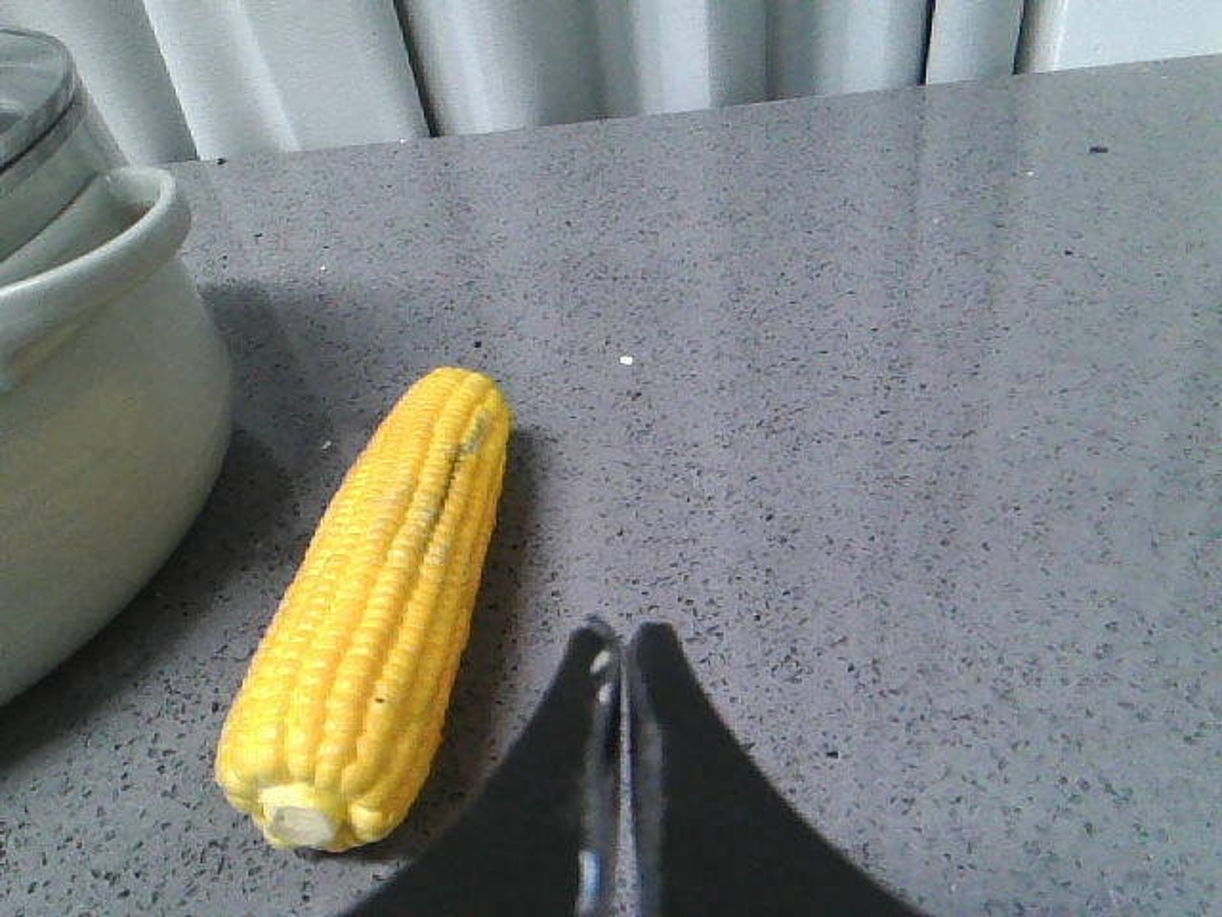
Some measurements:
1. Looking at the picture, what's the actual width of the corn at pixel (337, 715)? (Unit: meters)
around 0.045 m
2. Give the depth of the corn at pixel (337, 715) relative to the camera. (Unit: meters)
around 0.205 m
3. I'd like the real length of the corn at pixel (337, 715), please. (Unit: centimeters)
around 15.0 cm
